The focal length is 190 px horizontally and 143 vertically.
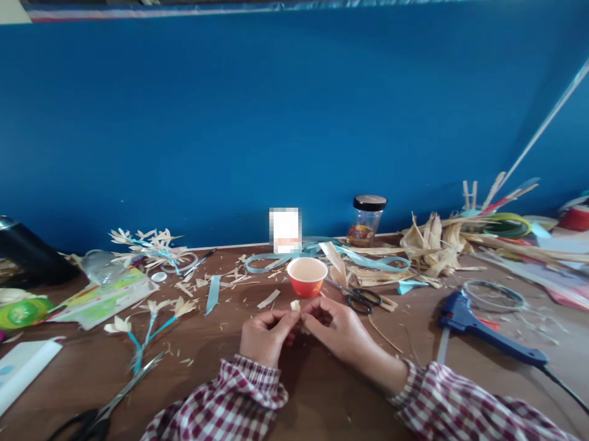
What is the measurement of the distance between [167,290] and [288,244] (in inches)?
12.28

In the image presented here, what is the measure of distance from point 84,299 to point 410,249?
75.1 cm

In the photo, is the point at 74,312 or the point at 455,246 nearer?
the point at 74,312

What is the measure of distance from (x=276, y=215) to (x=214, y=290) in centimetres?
26.7

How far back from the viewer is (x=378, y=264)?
1.537 feet

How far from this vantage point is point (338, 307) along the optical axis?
284mm

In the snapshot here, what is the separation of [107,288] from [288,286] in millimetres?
405

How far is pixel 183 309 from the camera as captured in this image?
1.087 feet

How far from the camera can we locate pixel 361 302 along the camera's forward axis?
379 mm

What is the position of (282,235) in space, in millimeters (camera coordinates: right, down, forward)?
(-31, 52, 493)

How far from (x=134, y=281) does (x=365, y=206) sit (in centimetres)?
58.2

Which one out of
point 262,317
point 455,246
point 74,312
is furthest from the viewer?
point 455,246

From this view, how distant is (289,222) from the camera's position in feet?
1.633

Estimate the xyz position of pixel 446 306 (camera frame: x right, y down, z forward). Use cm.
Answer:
(26.5, 20.2, 36.4)

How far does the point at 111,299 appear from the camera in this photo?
35.5 centimetres

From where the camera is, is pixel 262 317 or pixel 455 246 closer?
pixel 262 317

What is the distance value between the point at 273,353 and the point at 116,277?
1.445 ft

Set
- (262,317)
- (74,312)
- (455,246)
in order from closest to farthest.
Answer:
(262,317) < (74,312) < (455,246)

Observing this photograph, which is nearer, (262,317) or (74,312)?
(262,317)

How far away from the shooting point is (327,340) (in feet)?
0.811

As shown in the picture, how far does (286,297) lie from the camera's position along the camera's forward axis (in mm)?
385

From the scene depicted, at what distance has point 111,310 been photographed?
1.097 ft

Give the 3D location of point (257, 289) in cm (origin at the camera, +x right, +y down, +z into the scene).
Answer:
(-8.0, 19.7, 40.2)
